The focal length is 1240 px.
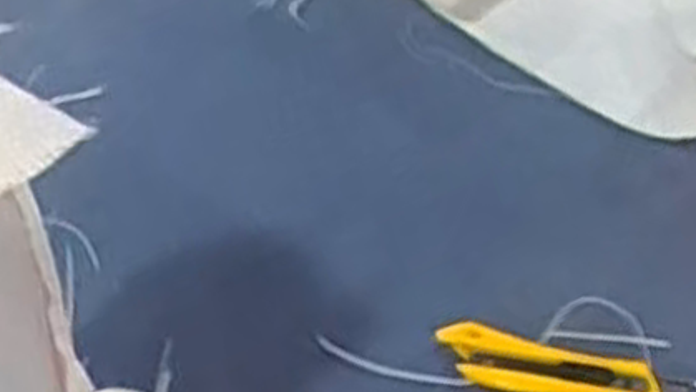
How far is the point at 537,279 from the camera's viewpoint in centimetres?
80.2

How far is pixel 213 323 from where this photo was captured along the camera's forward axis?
77.1 centimetres

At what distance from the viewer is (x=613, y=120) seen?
83.7 centimetres

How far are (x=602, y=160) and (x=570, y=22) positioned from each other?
0.426ft

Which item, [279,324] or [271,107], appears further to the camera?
[271,107]

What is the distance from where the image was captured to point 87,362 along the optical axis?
2.521 ft

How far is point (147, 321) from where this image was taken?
0.774 meters

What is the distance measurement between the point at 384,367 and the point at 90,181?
0.239 meters

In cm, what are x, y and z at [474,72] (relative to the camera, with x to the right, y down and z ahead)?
(8.9, -8.8, 87.3)

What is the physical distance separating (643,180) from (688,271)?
7.1 centimetres

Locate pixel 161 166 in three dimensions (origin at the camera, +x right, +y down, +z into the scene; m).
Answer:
(-0.124, -0.019, 0.856)

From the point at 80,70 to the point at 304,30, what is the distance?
15.9 centimetres

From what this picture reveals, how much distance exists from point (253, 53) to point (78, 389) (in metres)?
0.289

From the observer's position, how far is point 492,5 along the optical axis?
0.926 m

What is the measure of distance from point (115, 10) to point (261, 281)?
0.837 feet

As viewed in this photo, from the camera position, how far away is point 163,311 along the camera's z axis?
2.546 feet

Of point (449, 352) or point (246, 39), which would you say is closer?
point (449, 352)

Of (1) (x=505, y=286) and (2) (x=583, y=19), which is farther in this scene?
(2) (x=583, y=19)

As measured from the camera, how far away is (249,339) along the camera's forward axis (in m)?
0.767

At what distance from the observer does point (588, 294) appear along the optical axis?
0.784 metres

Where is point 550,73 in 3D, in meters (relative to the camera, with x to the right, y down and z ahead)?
(0.145, -0.088, 0.876)
